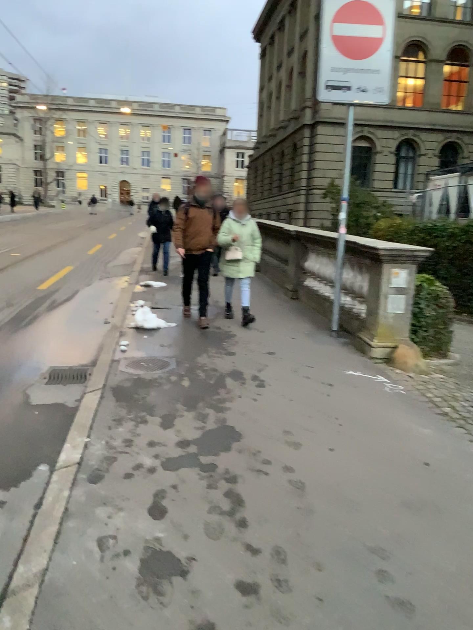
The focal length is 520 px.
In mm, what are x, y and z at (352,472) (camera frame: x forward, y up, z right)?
(2887, -906, 643)

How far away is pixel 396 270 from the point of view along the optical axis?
16.4 feet

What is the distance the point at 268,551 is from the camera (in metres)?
2.23

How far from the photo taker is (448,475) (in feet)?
9.53

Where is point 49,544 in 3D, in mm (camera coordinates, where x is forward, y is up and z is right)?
(2262, -1018, -803)

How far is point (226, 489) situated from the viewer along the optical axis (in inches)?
106

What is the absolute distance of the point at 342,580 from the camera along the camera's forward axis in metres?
2.07

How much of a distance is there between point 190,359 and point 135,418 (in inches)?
50.4

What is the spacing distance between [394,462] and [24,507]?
200cm

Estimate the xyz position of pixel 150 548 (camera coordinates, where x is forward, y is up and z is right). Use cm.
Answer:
(222, -102, -36)

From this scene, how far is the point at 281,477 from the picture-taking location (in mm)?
2811

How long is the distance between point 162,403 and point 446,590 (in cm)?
223

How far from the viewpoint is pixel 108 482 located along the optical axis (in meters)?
2.73

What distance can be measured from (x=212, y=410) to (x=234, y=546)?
4.72ft

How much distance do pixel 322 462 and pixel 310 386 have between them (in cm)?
123

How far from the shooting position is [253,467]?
291 cm

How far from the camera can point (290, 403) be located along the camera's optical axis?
150 inches
